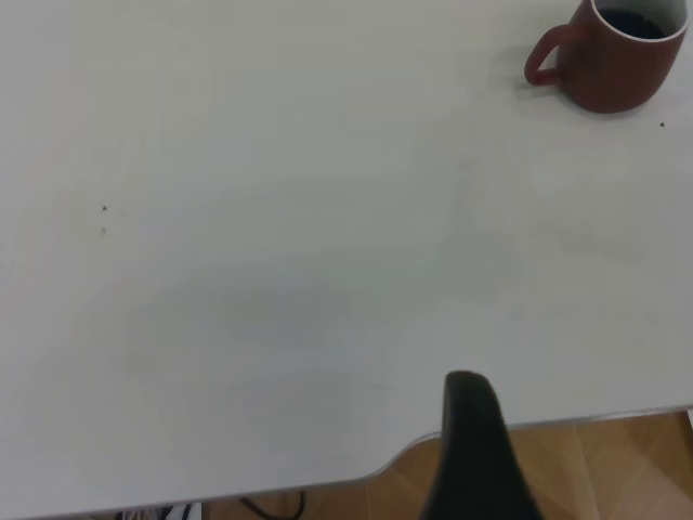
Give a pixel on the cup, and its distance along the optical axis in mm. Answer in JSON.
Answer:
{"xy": [612, 61], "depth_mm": 528}

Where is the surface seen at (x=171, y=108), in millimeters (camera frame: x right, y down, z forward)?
(-162, -142, 593)

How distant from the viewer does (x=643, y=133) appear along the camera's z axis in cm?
57.9

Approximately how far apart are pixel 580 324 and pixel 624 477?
1351 millimetres

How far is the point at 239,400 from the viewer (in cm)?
48.0

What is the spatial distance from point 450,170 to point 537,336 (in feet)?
0.52

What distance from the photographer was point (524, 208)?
0.55m

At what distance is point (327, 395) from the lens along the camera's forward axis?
1.578 feet

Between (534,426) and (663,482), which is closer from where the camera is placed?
(534,426)

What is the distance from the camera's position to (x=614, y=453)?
1.69 m

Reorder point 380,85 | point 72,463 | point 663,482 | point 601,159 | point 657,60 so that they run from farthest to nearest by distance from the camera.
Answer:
point 663,482 → point 380,85 → point 601,159 → point 657,60 → point 72,463

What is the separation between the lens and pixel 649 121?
58.5 centimetres

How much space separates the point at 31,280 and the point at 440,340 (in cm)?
32.0

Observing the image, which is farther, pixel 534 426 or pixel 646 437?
pixel 646 437

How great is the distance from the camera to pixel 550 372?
0.49 metres

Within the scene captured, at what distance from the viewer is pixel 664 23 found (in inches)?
21.45

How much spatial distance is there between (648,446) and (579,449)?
171mm

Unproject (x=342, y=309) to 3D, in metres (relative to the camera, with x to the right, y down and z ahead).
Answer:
(-0.009, 0.032, 0.510)
